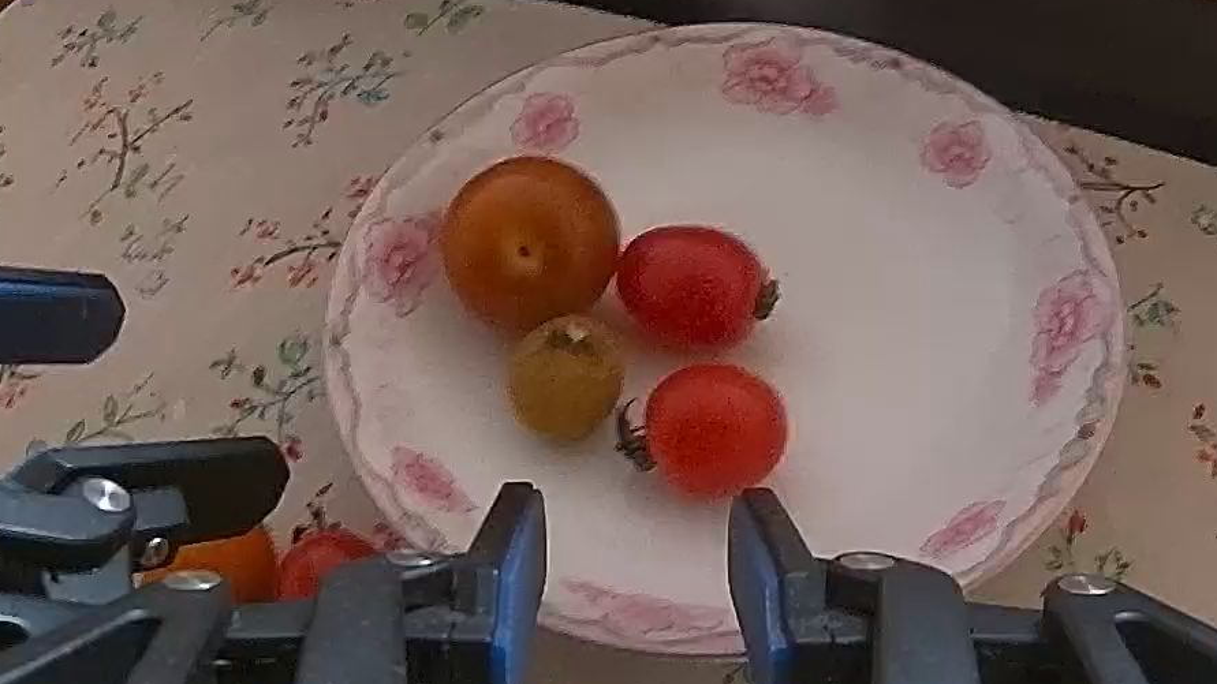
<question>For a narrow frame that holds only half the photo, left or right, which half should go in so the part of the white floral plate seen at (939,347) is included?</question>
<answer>Right.</answer>
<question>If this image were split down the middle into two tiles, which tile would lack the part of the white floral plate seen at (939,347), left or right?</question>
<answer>Left.</answer>
